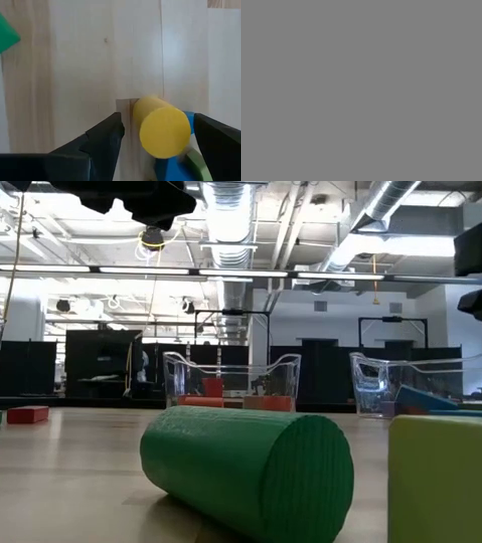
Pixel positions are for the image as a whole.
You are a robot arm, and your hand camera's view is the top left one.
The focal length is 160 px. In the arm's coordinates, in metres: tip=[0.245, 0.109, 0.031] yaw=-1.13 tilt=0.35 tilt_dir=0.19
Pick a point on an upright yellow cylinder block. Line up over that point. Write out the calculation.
Upright yellow cylinder block: pixel (161, 126)
Where the gripper would land: (159, 119)
Error right in the image ≈ -0.003 m
Error up in the image ≈ 0.000 m
Image right, in the arm's axes = (cos(yaw), sin(yaw)) = (cos(-1.13), sin(-1.13)) = (0.427, -0.904)
Image up, in the arm's axes = (-sin(yaw), cos(yaw)) = (0.904, 0.427)
Move = error right · image right + error up · image up = -0.003 · (0.427, -0.904) + 0.000 · (0.904, 0.427) = (-0.001, 0.003) m
Goal = tip + move = (0.245, 0.109) + (-0.001, 0.003) = (0.244, 0.112) m
Length of the move = √((-0.001)² + 0.003²) = 0.003 m
Lined up before moving (within 0.02 m)? 0.003 < 0.02, so yes
